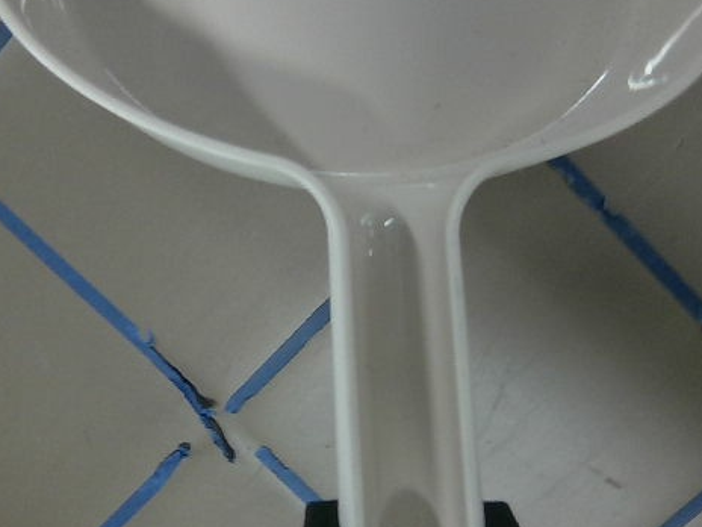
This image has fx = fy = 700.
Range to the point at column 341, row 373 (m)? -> Around 0.154 metres
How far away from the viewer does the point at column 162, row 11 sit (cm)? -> Around 23.9 centimetres
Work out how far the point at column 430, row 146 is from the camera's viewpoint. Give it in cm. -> Around 23.6 centimetres
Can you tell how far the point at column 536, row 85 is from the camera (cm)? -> Around 23.6 centimetres
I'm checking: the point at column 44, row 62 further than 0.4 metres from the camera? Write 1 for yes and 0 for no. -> 0
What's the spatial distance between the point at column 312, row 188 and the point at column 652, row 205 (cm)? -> Around 27.8 centimetres
